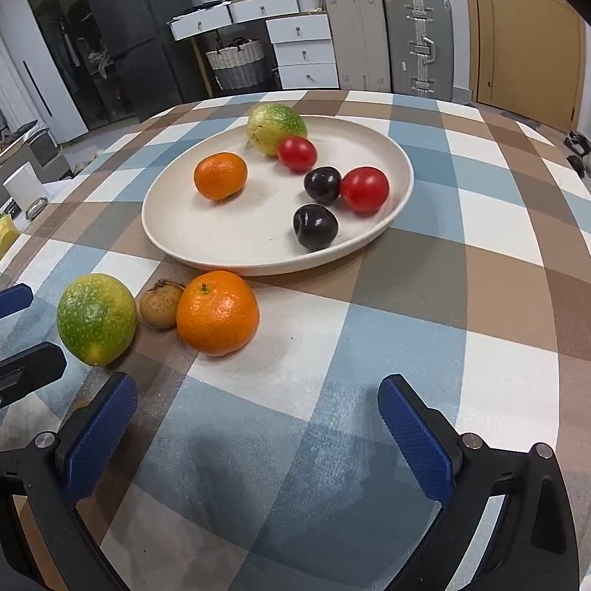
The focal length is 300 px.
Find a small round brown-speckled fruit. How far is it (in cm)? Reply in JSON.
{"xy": [158, 304], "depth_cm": 15.0}
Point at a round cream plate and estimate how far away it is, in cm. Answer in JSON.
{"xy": [244, 235], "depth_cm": 19.4}
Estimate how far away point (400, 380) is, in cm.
10.2
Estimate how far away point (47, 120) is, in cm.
224.4
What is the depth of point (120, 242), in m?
0.23
